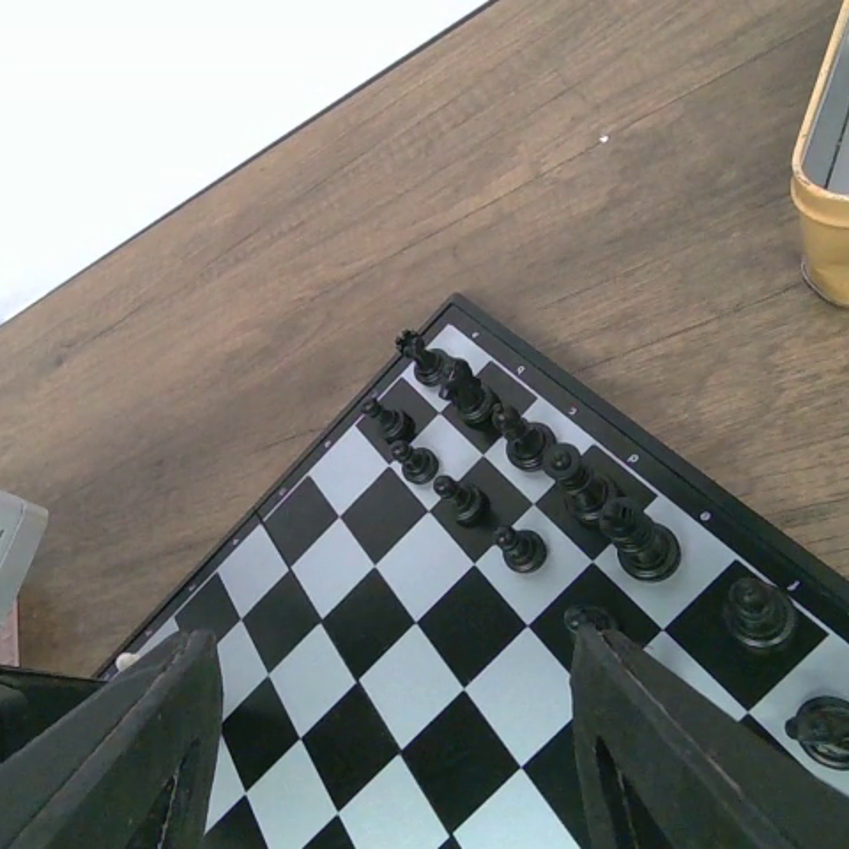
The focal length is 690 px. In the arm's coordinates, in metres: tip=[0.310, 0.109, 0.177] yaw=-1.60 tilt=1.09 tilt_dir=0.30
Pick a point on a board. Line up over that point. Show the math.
Board: pixel (397, 711)
Going straight down, the gripper lands at: (669, 771)
Error right in the picture ≈ -0.087 m
Error up in the picture ≈ 0.022 m
Picture right, in the arm's axes = (cos(yaw), sin(yaw)) = (cos(-1.60), sin(-1.60)) = (-0.029, -1.000)
Picture up, in the arm's axes = (-sin(yaw), cos(yaw)) = (1.000, -0.029)
Move = error right * picture right + error up * picture up = -0.087 * (-0.029, -1.000) + 0.022 * (1.000, -0.029) = (0.025, 0.086) m
Target = tip + move = (0.310, 0.109) + (0.025, 0.086) = (0.335, 0.195) m
Distance to move = sqrt(0.025^2 + 0.086^2) = 0.090 m
Lined up already (within 0.02 m)? 0.090 >= 0.02, so no
